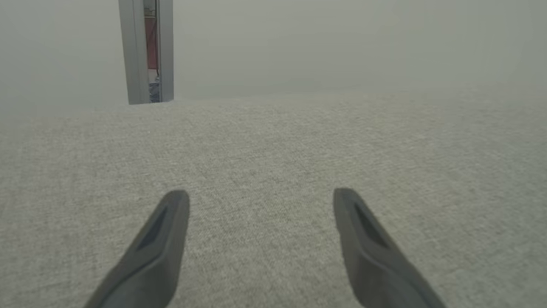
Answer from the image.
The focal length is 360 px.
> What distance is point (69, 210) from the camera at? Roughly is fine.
Roughly 16 cm.
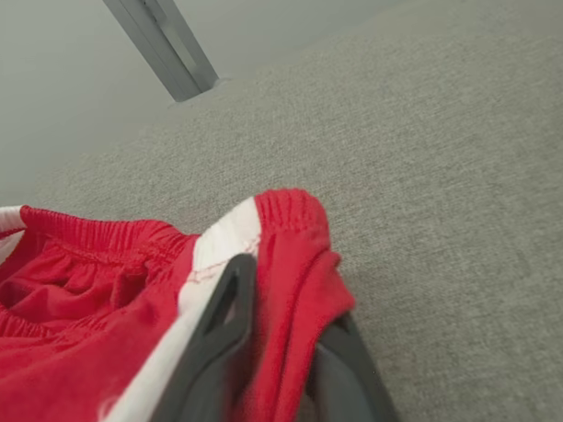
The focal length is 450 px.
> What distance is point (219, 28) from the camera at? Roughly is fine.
Roughly 56 cm.
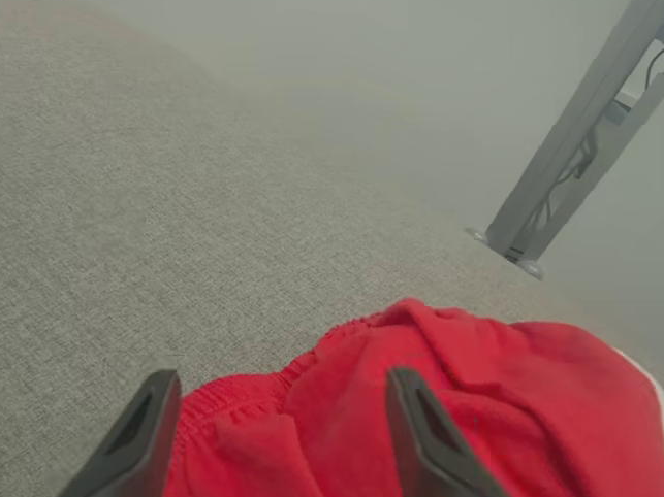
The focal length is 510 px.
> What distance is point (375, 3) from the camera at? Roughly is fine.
Roughly 66 cm.
